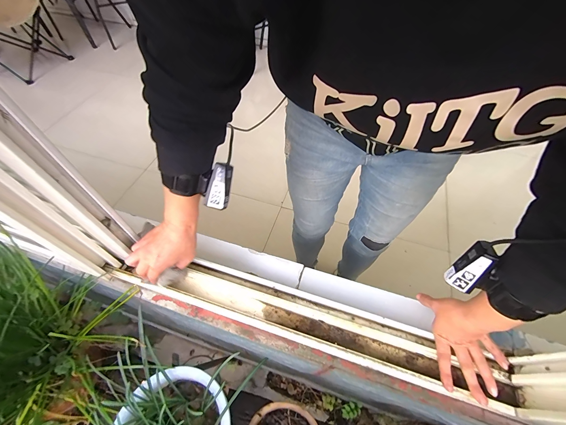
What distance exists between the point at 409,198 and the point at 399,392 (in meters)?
0.34

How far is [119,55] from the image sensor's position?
2.22 meters

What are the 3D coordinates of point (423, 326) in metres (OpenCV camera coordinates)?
(0.251, 0.203, 0.452)

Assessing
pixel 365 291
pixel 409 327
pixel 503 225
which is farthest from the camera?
pixel 503 225

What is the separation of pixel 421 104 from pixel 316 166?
0.28 meters

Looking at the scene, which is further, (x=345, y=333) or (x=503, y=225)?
(x=503, y=225)

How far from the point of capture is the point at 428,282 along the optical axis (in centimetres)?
106.4

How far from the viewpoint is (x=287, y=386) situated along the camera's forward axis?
1.28m

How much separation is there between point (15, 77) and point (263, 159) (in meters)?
2.03

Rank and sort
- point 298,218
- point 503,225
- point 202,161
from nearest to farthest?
1. point 202,161
2. point 298,218
3. point 503,225

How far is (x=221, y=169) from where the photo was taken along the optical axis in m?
0.38

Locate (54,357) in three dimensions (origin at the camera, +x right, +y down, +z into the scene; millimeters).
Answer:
(-456, 289, 507)

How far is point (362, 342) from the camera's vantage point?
436mm

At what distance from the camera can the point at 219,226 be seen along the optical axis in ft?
3.77

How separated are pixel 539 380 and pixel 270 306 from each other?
1.331 ft

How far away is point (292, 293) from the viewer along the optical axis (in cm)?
48.8

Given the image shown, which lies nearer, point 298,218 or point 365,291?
point 365,291

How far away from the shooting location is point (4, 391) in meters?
0.48

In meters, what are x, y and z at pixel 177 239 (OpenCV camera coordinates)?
(-0.170, 0.044, 0.409)

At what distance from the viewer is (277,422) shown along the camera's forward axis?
0.55 meters

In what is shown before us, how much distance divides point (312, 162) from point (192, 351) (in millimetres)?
1327

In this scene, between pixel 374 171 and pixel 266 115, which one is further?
pixel 266 115

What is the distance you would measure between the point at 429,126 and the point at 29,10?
2.86m
